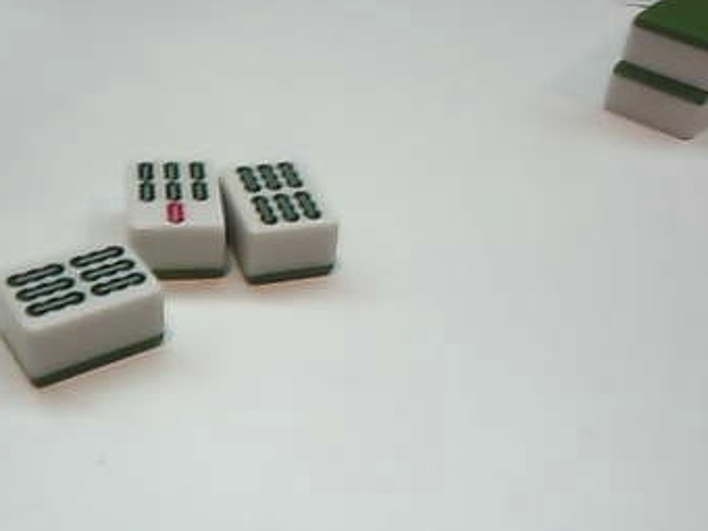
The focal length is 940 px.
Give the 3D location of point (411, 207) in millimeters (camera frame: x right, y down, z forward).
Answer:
(23, -23, 380)

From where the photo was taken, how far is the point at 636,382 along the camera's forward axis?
30.7 centimetres

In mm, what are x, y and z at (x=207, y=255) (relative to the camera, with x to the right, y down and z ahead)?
(-51, -4, 324)

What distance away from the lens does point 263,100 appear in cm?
44.3

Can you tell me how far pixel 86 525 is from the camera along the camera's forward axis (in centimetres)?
23.9

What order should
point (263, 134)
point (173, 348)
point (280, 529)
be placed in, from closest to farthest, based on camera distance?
point (280, 529), point (173, 348), point (263, 134)

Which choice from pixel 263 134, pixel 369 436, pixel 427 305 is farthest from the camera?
pixel 263 134

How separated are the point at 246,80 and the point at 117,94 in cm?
6.3

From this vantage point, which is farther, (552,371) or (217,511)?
(552,371)

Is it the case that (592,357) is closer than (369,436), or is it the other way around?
(369,436)

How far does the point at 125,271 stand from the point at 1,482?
0.247 ft

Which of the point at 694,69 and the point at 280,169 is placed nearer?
the point at 280,169

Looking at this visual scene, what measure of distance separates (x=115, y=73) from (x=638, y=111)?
24.7 centimetres

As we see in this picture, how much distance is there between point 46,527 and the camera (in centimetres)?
23.7

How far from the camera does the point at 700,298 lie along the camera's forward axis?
13.67 inches

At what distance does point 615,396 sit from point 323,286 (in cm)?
10.3

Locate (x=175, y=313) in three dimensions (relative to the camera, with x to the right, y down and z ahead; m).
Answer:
(-0.060, 0.016, 0.312)

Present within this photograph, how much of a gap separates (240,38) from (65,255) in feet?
0.762

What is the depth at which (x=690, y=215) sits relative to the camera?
0.394m

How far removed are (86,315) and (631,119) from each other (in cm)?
29.1

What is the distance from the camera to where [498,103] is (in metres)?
0.463

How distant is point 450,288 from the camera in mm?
339

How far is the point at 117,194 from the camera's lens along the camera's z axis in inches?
14.51
